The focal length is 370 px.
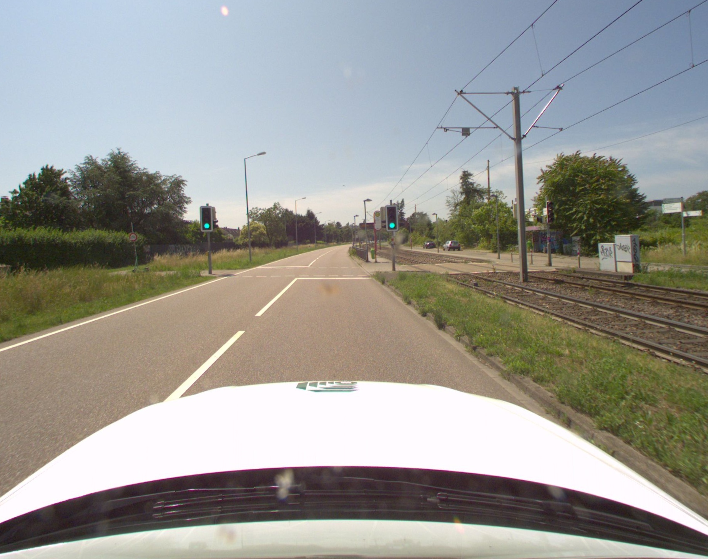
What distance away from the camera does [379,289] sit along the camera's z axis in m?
12.2

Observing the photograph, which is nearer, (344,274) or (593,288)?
(593,288)

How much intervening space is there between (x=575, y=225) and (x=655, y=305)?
23.3m

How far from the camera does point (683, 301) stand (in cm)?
964

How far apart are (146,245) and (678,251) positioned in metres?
40.9

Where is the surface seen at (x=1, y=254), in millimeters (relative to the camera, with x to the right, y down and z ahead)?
(-23210, -1592, 22467)

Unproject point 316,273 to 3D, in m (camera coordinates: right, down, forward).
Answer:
(-2.00, -0.32, 18.93)

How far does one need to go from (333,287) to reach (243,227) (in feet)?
183

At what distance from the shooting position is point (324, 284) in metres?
13.8

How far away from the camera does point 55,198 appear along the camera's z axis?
33815 millimetres

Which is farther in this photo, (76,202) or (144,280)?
(76,202)

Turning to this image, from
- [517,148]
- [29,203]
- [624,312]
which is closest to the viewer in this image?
[624,312]

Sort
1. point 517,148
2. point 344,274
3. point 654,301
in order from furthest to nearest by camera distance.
1. point 344,274
2. point 517,148
3. point 654,301

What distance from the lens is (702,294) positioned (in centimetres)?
1085

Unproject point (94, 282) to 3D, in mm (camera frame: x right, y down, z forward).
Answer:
(-7736, 94, 10493)

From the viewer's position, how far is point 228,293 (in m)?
11.5

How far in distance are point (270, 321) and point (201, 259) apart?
2395 cm

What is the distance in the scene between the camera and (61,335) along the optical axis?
20.9 ft

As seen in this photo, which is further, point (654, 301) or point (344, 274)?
point (344, 274)

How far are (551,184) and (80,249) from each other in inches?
1436

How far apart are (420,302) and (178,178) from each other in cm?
4072

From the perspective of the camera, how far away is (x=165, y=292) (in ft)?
40.1

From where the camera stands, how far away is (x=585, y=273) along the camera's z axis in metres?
16.3
